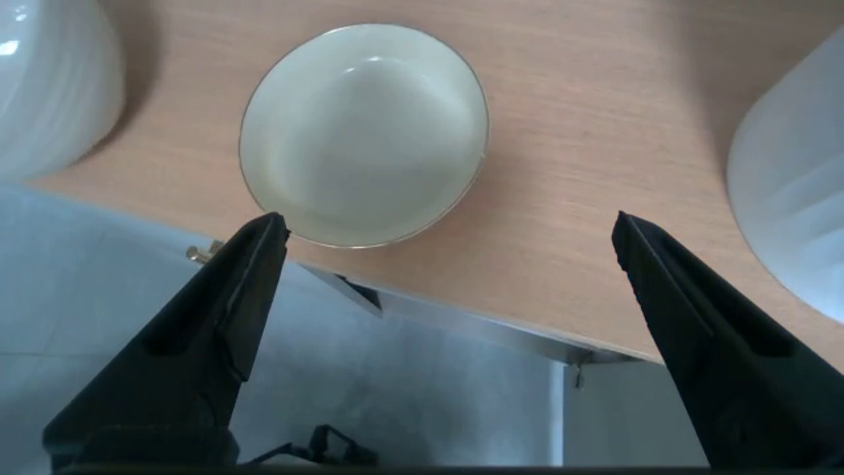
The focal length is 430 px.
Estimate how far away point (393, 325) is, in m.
0.94
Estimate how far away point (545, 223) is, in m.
0.24
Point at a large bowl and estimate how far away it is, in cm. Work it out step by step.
Location: (321, 123)
Edges: (241, 135), (487, 135)
Size in the image = 487 - 241 = 246 px
Actual size: about 13.4 cm
Depth = focal length * actual size / size in the image = 430 * 13.4 / 246 = 23.4 cm
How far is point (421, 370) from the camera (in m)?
0.92
